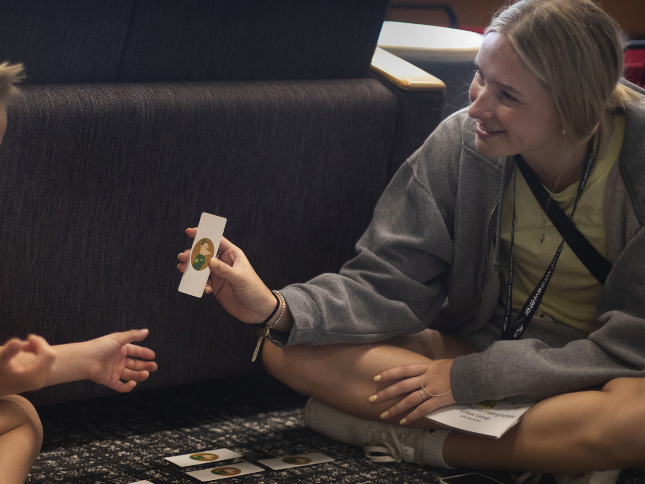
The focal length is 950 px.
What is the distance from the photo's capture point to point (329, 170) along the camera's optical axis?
1.81 meters

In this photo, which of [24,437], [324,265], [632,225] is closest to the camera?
[24,437]

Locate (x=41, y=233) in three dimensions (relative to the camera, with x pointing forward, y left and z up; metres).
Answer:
(1.48, 0.45, 0.01)

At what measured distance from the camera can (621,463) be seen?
154cm

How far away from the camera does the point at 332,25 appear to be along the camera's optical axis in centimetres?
179

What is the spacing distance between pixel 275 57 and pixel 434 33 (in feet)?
2.63

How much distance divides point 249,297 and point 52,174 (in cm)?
37

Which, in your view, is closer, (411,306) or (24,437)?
(24,437)

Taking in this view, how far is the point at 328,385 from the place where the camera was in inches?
65.7

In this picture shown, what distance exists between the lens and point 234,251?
5.07ft

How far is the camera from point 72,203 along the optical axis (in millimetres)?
1503

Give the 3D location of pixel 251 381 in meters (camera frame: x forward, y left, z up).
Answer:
(1.98, 0.15, -0.29)

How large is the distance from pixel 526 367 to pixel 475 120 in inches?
18.1

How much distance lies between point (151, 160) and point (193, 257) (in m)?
0.20

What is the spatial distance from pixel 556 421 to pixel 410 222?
0.43 meters

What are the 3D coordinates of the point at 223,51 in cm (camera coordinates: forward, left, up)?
(167, 17, 34)

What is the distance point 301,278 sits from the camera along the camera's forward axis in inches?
73.2

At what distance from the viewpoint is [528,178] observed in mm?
1687

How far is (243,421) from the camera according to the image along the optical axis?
178cm

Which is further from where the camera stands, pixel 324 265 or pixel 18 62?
pixel 324 265

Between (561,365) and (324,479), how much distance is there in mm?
421

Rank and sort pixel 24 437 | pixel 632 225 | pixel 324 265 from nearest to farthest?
pixel 24 437, pixel 632 225, pixel 324 265
